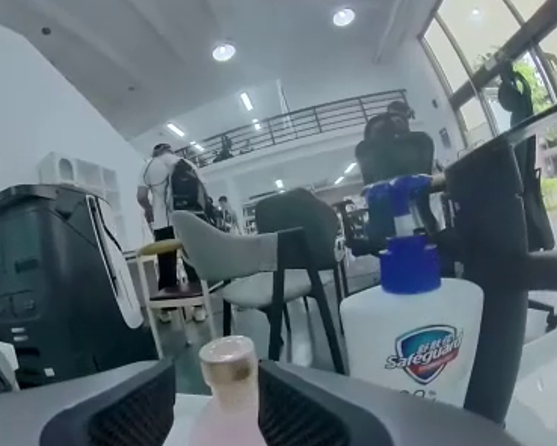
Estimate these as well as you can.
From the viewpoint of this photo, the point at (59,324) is 54.0 cm away.
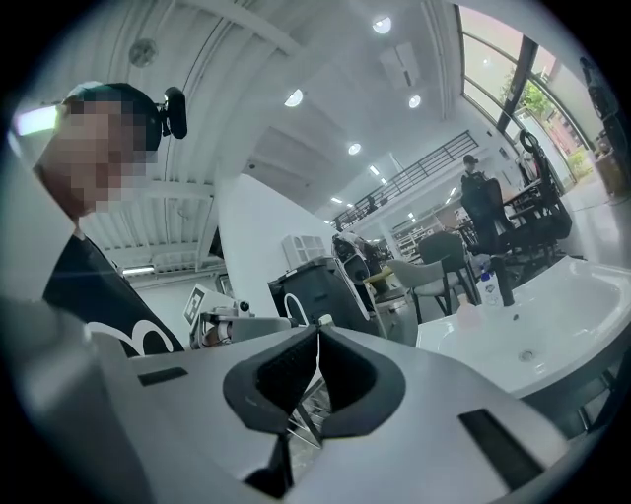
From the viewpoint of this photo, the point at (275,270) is 246.8 cm away.
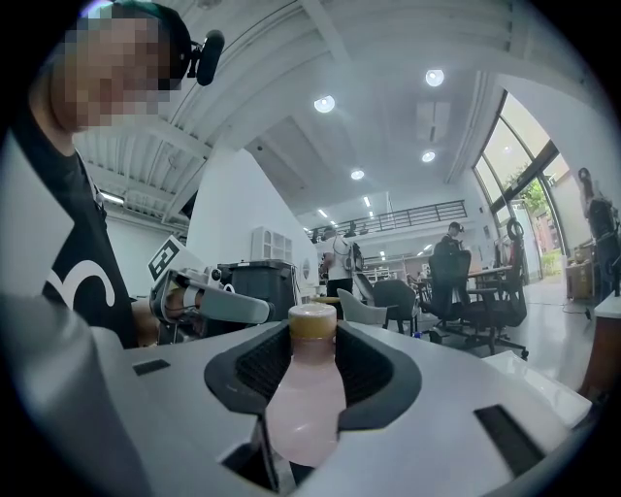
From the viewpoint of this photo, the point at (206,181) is 120.7 cm away.
